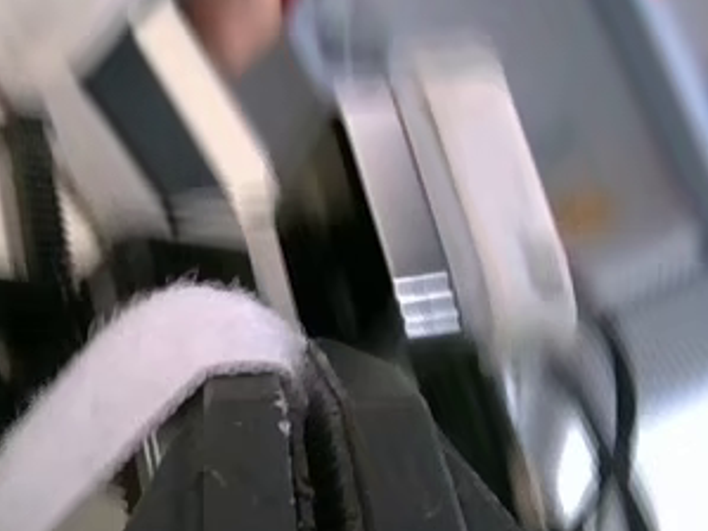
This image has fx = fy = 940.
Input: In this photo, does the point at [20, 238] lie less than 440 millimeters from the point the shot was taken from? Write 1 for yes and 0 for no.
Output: 1
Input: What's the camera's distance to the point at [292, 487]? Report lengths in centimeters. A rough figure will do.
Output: 7 centimeters.
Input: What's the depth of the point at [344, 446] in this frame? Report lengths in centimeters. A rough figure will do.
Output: 7 centimeters.
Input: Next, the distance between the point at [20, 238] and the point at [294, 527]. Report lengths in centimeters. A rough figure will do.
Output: 14 centimeters.
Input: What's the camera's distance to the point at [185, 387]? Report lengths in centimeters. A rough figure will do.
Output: 9 centimeters.
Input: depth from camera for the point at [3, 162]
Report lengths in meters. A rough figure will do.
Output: 0.19 meters.
